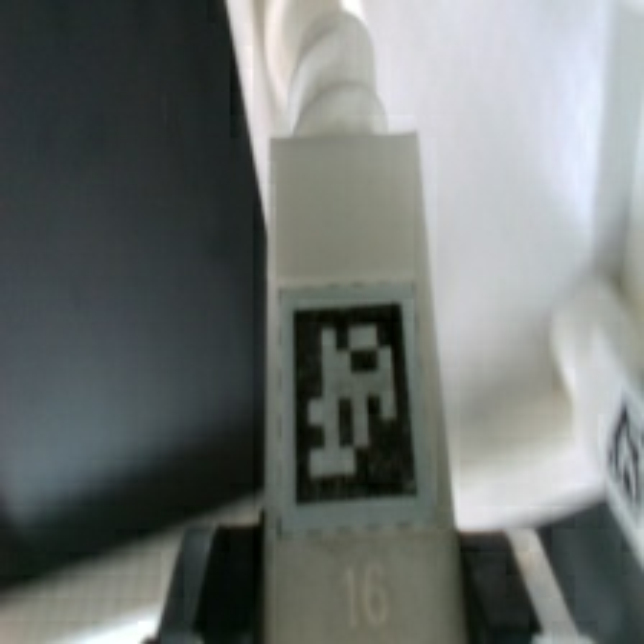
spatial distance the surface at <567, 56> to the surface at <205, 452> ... 198 millimeters
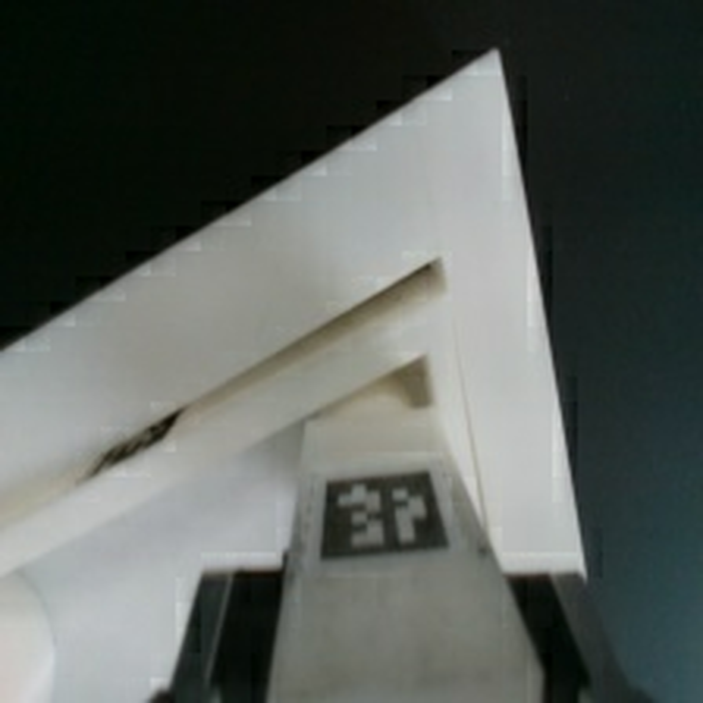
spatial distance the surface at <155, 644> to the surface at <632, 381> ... 148 millimeters
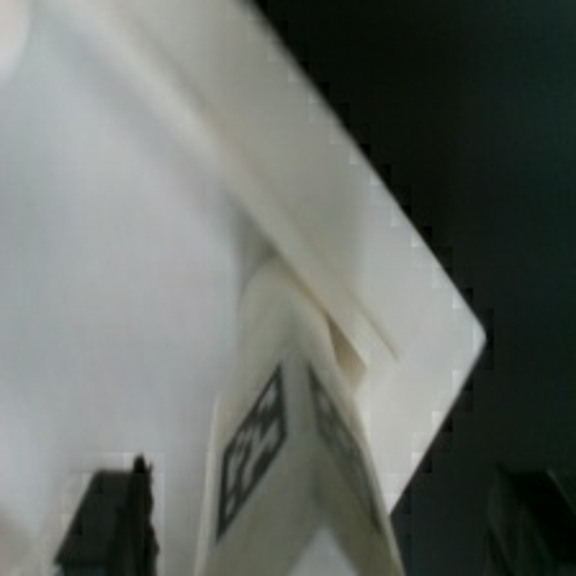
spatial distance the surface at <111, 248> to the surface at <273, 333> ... 67 millimeters
